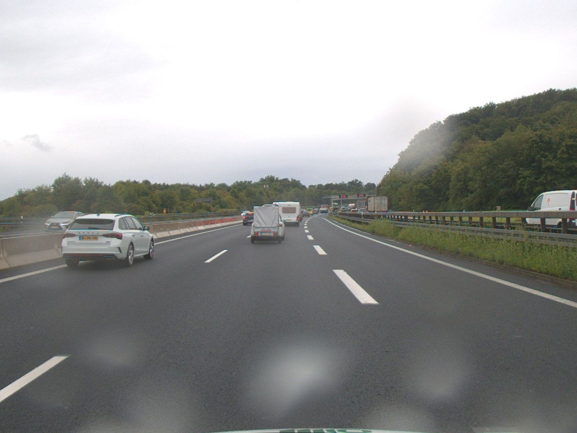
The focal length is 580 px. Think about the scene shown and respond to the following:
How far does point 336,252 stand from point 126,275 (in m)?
10.0

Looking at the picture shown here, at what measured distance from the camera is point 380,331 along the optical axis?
7.60 metres

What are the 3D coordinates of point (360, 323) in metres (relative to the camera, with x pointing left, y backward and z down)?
(-1.00, -8.14, 1.43)

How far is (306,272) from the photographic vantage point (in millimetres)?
15004

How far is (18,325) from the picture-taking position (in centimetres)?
797

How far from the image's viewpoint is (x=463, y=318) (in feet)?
28.0

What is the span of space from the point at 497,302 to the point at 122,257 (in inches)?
394

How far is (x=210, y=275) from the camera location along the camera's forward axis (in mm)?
14292

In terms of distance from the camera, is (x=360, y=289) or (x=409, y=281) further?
(x=409, y=281)

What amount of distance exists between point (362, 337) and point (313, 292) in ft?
13.6

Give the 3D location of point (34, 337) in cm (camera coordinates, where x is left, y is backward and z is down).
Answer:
(319, -735, 144)

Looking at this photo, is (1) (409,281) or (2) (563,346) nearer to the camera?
(2) (563,346)

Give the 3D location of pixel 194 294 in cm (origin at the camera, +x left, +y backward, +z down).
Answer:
(179, -1114, 142)

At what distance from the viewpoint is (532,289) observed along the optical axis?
12.0 metres

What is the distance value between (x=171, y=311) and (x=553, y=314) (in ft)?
19.7

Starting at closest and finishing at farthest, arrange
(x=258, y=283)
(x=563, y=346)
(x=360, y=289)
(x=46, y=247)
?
(x=563, y=346) → (x=360, y=289) → (x=258, y=283) → (x=46, y=247)

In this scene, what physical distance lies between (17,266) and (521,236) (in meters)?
14.0

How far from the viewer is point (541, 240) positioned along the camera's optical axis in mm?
15435

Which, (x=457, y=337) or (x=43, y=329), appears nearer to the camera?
(x=457, y=337)

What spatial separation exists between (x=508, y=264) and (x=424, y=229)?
12149 millimetres

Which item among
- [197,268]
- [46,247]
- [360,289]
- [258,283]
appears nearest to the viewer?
[360,289]

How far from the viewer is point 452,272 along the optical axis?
15.5 metres

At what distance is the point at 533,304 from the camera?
10104 millimetres
